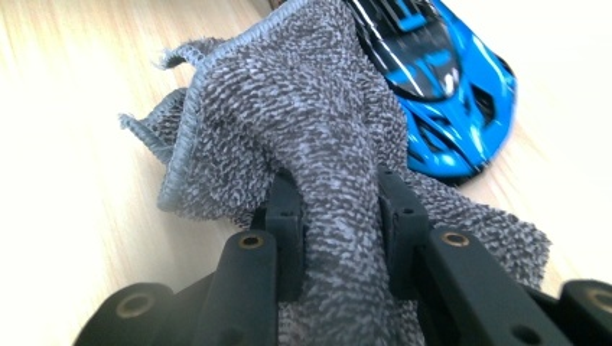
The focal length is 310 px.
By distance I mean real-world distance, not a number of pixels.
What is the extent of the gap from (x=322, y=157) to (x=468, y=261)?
41 mm

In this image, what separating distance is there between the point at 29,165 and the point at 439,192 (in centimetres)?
16.2

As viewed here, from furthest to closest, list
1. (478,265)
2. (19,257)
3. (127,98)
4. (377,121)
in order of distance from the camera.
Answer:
(127,98) → (19,257) → (377,121) → (478,265)

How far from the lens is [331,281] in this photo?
0.072m

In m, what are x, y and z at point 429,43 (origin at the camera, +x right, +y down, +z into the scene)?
(0.052, -0.054, 0.132)

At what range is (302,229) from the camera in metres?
0.078

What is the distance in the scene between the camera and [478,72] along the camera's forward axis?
13.2 centimetres

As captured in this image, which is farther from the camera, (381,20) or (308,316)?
(381,20)

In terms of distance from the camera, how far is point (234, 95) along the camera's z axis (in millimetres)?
83

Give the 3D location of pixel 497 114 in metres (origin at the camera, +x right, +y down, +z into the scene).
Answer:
(0.081, -0.025, 0.132)

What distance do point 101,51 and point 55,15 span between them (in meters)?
0.033

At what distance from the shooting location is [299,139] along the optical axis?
0.277ft

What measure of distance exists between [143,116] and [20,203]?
5.8 centimetres

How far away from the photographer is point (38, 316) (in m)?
0.111

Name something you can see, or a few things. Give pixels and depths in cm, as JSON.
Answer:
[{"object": "cloth", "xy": [311, 123], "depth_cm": 8.5}, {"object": "car", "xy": [446, 92], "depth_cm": 12.9}]

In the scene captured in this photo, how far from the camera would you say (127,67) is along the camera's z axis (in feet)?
0.487

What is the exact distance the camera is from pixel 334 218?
77mm

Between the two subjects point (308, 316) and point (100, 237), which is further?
point (100, 237)
